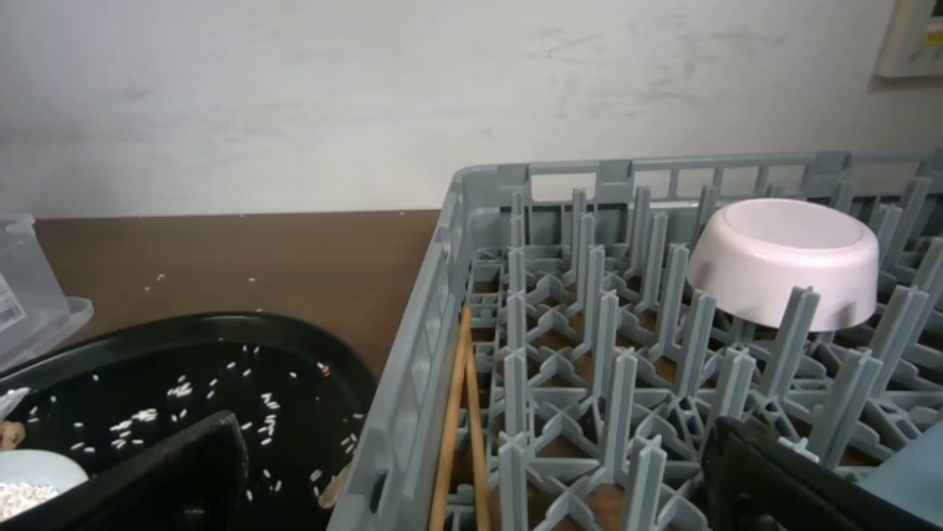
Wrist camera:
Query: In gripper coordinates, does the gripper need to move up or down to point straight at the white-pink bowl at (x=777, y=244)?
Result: Down.
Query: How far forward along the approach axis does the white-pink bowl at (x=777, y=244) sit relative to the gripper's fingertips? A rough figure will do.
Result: 21 cm.
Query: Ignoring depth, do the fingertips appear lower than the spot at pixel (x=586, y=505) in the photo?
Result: No.
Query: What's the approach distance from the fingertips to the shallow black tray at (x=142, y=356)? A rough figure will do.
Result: 26 cm.
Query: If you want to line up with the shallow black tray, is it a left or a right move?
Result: Left.
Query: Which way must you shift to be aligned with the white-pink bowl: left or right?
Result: Right.
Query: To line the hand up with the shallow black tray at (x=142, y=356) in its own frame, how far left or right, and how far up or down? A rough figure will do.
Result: 28 cm to the left; 17 cm down.
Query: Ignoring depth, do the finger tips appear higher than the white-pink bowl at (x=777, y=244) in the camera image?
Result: No.
